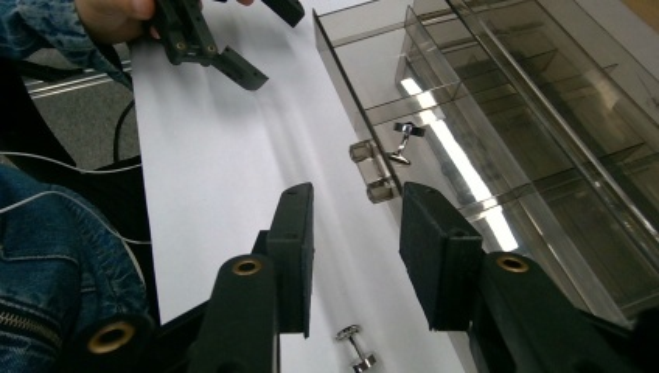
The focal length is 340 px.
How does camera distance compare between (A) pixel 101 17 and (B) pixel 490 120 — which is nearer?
(B) pixel 490 120

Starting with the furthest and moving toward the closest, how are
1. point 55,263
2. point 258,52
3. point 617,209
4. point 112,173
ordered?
point 112,173 → point 258,52 → point 55,263 → point 617,209

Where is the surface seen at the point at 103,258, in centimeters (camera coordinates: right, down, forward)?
(-20.1, 6.5, 29.9)

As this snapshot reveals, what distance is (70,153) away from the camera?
1099mm

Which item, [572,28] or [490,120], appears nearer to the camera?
[490,120]

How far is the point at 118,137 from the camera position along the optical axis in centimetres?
112.0

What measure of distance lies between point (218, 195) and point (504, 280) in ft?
0.758

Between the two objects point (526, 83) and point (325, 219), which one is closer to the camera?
point (526, 83)

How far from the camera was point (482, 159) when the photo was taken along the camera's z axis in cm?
21.1

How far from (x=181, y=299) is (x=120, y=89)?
126.2 cm

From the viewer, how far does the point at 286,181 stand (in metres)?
0.267

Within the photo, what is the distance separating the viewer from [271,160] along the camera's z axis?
275 mm

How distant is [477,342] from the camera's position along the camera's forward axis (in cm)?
6.9

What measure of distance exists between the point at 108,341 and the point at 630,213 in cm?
18.4

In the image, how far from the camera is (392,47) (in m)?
0.335

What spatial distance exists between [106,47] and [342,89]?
252mm

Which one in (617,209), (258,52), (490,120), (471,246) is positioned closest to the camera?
(471,246)

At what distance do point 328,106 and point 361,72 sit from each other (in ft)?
0.170

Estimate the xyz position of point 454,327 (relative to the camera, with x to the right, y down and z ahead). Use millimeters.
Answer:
(29, 32, 76)

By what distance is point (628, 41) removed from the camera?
1.153 ft

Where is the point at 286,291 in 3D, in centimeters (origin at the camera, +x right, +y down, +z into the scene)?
(-0.9, 2.3, 7.3)

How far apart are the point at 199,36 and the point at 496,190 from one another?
0.232 metres

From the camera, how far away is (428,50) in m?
0.242
